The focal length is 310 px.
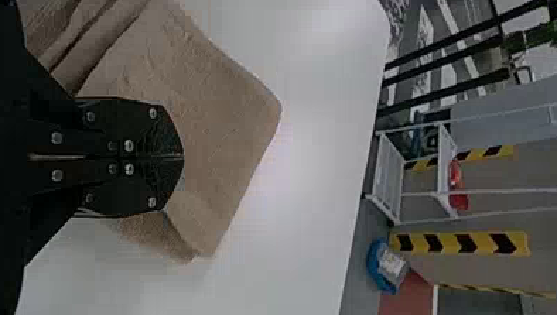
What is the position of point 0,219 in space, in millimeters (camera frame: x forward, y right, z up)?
(91, -81, -18)

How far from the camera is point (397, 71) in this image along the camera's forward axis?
285.4cm

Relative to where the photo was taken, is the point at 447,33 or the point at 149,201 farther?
the point at 447,33

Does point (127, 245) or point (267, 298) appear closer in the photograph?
point (127, 245)

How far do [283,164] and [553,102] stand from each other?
2383 mm

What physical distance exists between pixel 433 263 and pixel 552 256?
69.9 cm

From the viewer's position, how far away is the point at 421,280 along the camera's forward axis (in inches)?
96.86

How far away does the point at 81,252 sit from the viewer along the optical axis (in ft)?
0.719

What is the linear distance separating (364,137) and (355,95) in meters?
0.078

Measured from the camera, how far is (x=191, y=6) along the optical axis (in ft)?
1.074

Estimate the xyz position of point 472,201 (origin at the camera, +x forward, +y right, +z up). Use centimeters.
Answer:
(191.4, 123.8, -27.9)

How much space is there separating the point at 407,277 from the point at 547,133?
4.426 ft

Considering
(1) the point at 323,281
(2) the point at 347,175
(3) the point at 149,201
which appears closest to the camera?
(3) the point at 149,201

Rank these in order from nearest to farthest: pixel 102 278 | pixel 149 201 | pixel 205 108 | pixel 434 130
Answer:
1. pixel 149 201
2. pixel 102 278
3. pixel 205 108
4. pixel 434 130

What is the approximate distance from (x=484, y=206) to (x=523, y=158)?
0.405 meters

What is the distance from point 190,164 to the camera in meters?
0.263

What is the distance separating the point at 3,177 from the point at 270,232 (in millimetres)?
277

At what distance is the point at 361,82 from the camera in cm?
57.2

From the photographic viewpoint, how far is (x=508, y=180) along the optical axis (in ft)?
6.148

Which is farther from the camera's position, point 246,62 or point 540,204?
point 540,204

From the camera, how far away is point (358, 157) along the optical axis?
51.3 cm

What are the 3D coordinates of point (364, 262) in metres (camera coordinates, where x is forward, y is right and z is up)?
(1.917, 0.538, -0.658)

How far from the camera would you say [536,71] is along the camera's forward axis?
22.051ft
